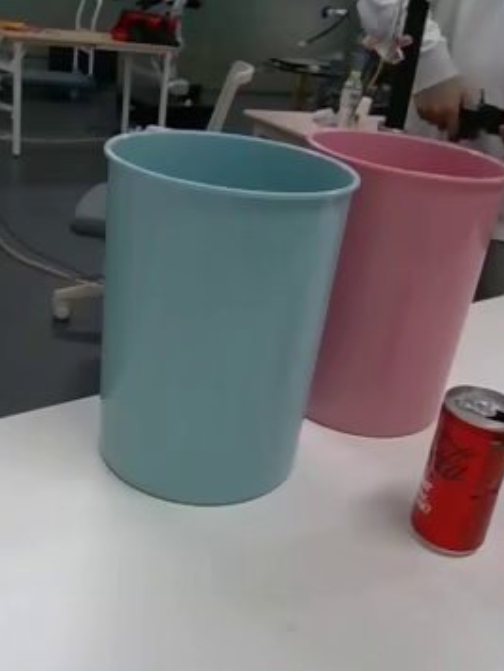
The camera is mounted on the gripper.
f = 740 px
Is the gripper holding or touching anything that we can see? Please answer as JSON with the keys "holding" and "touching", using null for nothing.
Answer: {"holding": null, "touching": null}
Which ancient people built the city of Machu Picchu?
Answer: Machu Picchu was built by the Inca.
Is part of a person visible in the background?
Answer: Yes, a person's hand and light-coloured sleeve are visible at the upper right.
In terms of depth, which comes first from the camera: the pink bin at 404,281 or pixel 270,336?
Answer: Pixel 270,336
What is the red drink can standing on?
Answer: The red drink can is standing on a white table.
